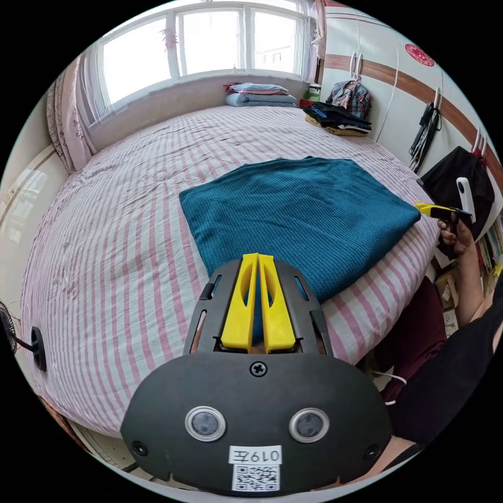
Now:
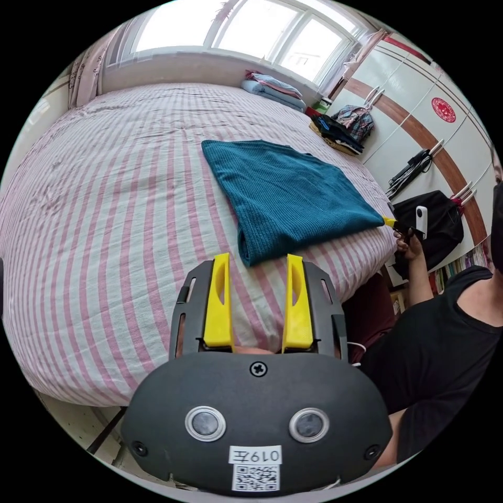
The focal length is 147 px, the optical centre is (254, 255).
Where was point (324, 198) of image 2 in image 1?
[337, 215]
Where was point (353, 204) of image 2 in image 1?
[377, 205]
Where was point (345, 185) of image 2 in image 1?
[362, 180]
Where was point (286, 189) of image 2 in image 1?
[282, 224]
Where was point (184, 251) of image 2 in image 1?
[172, 341]
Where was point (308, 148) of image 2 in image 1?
[308, 148]
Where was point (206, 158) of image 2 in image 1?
[185, 215]
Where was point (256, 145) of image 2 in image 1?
[239, 174]
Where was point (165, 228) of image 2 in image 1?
[154, 316]
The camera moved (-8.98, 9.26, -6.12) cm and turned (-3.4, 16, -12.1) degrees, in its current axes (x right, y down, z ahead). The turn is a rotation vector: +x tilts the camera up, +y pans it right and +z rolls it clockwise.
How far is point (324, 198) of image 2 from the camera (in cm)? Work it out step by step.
Same point in image 1: (337, 215)
Lens distortion: too large to triangulate
Depth ≈ 37.3 cm
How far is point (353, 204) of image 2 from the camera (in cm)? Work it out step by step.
Same point in image 1: (377, 205)
Lens distortion: too large to triangulate
Depth ≈ 44.3 cm
